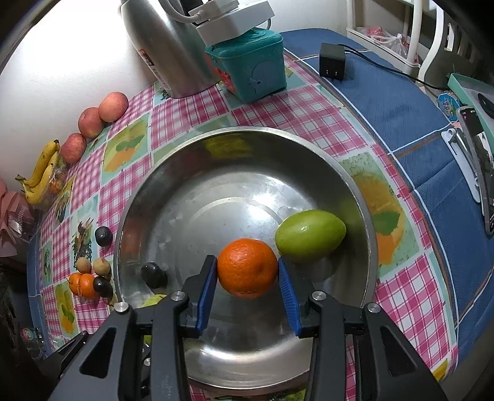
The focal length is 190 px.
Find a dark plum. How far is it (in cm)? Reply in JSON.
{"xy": [153, 274], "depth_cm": 15.7}
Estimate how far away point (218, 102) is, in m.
0.236
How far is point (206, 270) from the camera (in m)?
0.101
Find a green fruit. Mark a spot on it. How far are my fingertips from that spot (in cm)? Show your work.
Where the fingertips would meet: pixel (247, 264), depth: about 12.9 cm
Green fruit: pixel (310, 236), depth: about 12.2 cm
Ahead = object depth - fingertip depth = 12.2 - 12.9 = -0.7 cm
Right of the fingertips: about 4.2 cm
Down from the fingertips: about -2.0 cm
Total distance = sqrt(ahead^2 + right^2 + down^2) = sqrt((-0.7)^2 + 4.2^2 + (-2.0)^2) = 4.7 cm
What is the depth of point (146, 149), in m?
0.243
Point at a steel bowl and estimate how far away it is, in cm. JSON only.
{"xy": [123, 234], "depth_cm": 16.6}
